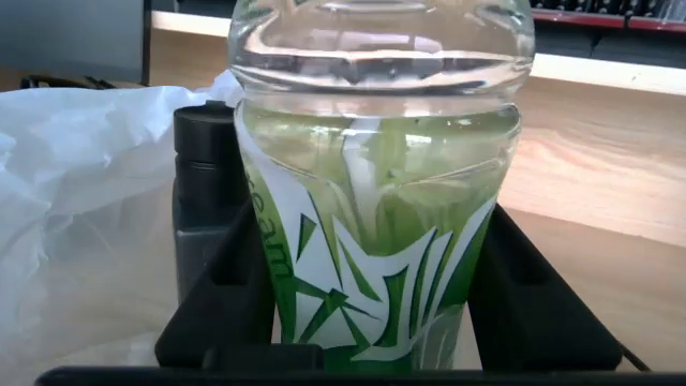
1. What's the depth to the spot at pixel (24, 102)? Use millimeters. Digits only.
120
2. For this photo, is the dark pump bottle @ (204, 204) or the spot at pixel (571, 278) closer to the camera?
dark pump bottle @ (204, 204)
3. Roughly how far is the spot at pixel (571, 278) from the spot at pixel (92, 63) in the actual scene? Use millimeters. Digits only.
549
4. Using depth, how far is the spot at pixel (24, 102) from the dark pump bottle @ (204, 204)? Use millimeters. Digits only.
68
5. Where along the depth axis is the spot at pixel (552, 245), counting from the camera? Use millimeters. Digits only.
376
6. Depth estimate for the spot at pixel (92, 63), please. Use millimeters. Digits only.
395
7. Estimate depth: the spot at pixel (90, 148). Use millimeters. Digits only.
131
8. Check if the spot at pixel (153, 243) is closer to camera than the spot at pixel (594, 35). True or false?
true
